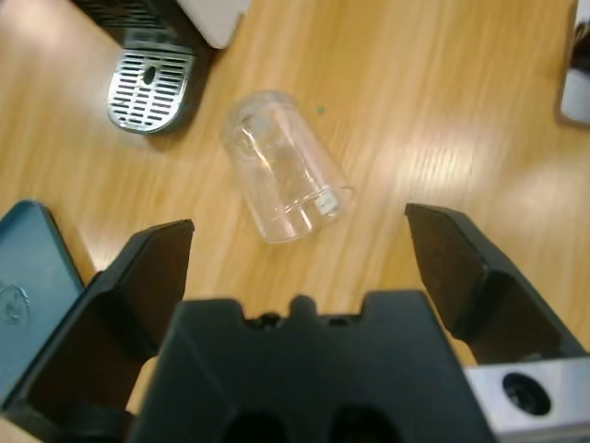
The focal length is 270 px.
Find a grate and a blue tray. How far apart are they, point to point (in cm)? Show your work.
Grate: pixel (148, 85), depth ≈ 24.5 cm
Blue tray: pixel (41, 285), depth ≈ 28.5 cm
Offset across the image ≈ 23.3 cm
Depth offset = 28.5 - 24.5 = 4.0 cm
Distance = √(offset across the image² + depth offset²) = √(23.3² + 4.0²) = 23.6 cm
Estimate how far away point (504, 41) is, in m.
0.20
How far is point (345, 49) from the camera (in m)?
0.23
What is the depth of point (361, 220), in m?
0.21
